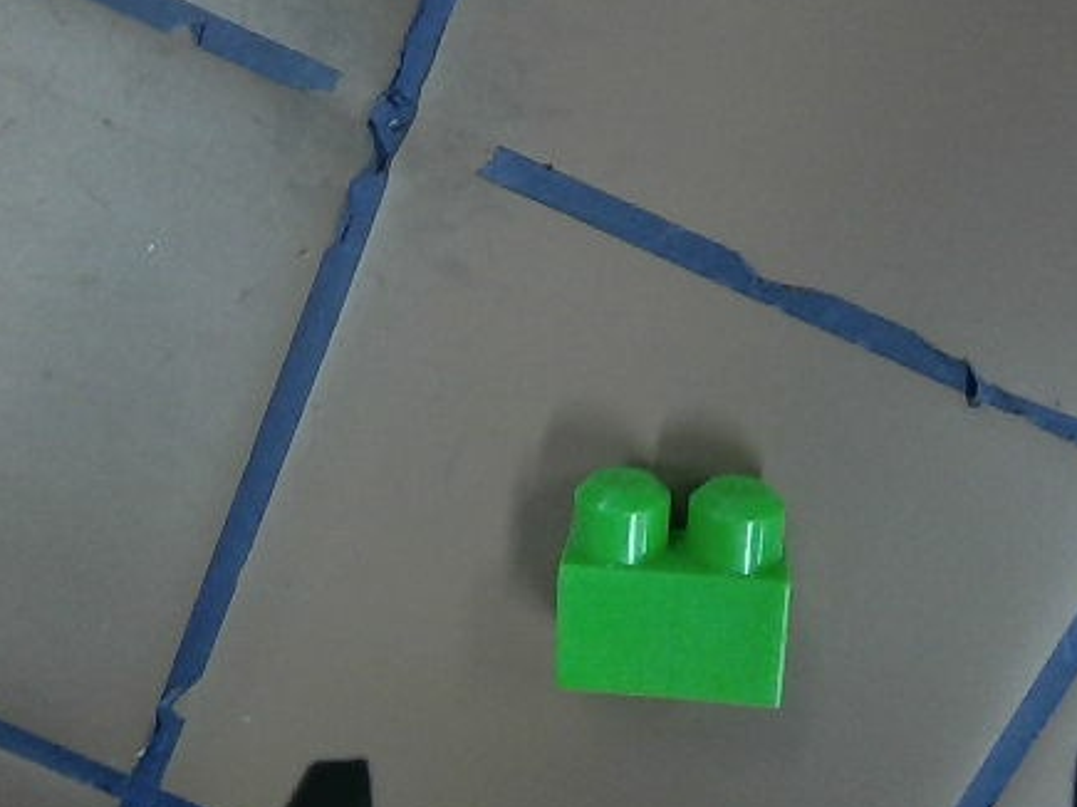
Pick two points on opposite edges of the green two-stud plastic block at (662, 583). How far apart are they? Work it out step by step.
Physical span ≈ 6.1 cm
Opposite edges: (561, 575), (788, 594)
Span in pixels = sqrt((788 - 561)^2 + (594 - 575)^2) = 228 px
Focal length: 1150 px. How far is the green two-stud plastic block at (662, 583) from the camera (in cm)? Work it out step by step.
Distance from the camera = focal length * physical span / span in pixels = 1150 * 6.1 / 228 = 30.8 cm
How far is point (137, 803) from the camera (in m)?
0.377
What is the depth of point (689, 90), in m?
0.300
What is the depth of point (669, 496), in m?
0.332
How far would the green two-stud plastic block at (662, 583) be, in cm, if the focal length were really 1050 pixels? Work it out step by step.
Distance from the camera = focal length * physical span / span in pixels = 1050 * 6.1 / 228 = 28.1 cm
